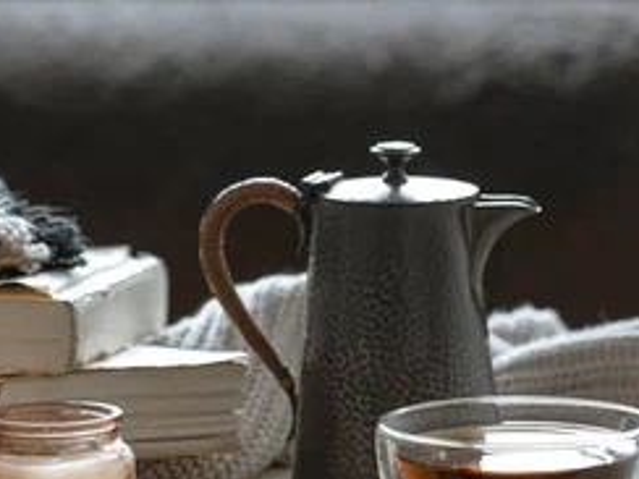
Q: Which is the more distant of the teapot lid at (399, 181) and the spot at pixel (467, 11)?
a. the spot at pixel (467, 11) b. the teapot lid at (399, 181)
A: a
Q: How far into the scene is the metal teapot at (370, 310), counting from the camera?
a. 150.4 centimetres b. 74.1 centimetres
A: a
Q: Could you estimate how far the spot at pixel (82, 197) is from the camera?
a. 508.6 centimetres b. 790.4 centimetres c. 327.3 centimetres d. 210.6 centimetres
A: d
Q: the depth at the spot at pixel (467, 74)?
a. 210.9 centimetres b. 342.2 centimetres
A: a
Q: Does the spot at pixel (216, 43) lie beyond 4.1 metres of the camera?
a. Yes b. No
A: b
